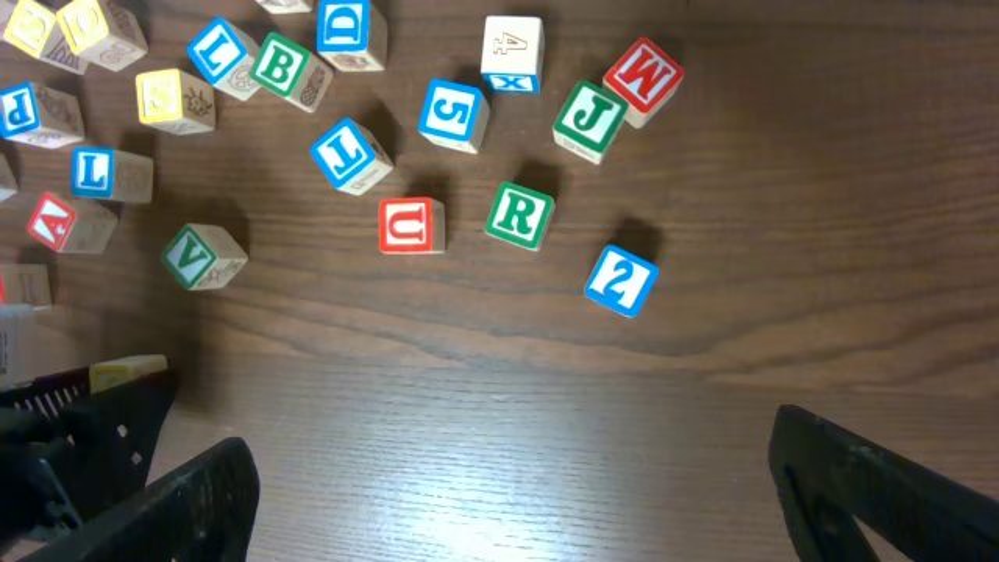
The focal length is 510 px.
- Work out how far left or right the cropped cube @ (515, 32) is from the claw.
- 10 mm to the right, more or less.
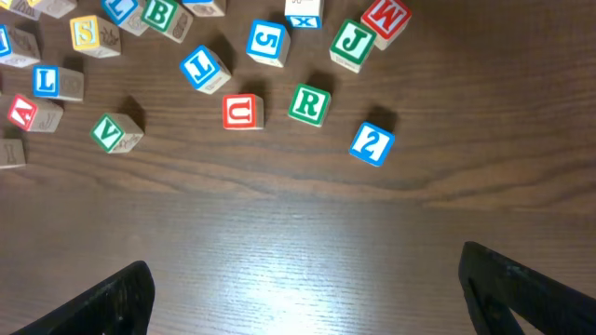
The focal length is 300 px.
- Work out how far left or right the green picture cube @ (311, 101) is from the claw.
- 13 mm to the right, more or less.
